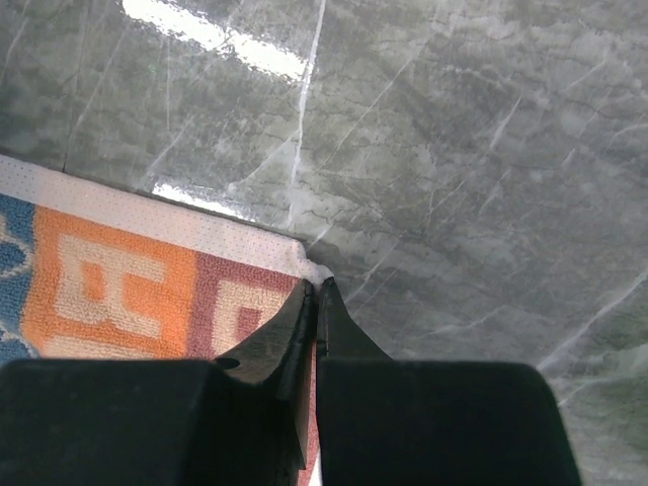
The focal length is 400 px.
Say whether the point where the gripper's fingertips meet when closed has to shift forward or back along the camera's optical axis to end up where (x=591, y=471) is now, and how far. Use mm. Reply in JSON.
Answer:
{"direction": "forward", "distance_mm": 24}

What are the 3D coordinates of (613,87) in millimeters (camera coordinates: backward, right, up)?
(-121, 87, 48)

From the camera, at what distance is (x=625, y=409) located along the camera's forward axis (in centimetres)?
16.1

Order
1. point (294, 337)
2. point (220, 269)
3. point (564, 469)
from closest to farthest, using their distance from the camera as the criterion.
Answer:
point (564, 469) → point (294, 337) → point (220, 269)

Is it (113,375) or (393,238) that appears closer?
(113,375)

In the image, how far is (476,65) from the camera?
0.122 meters

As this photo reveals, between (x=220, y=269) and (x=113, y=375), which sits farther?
(x=220, y=269)

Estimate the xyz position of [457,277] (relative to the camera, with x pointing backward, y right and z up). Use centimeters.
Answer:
(-14.6, 4.6, -1.3)

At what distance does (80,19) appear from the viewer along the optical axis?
125 millimetres

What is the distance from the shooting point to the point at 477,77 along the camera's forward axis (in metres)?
0.123

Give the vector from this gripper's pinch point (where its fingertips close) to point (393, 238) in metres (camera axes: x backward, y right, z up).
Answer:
(0.006, 0.027, 0.020)

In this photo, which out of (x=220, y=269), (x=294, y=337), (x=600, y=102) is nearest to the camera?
(x=294, y=337)

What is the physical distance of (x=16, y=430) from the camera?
30 millimetres

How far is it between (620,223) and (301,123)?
11.4cm

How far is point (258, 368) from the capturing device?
0.233 feet

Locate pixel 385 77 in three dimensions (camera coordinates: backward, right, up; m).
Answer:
(-0.125, 0.017, 0.052)

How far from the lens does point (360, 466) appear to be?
0.029 m

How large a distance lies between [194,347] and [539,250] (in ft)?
0.452

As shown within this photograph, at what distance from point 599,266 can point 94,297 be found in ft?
0.627

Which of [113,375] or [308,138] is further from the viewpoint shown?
[308,138]

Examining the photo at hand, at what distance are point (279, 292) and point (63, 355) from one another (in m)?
0.100

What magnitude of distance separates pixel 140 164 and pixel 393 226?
0.092 m

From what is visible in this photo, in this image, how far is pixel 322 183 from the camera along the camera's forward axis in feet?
0.452

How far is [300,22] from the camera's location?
0.398 feet

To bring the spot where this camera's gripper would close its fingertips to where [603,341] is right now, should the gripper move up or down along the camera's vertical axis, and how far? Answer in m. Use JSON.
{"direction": "down", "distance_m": 0.020}

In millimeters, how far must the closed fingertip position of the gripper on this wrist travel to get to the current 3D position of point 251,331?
33

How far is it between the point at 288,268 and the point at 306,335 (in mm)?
54
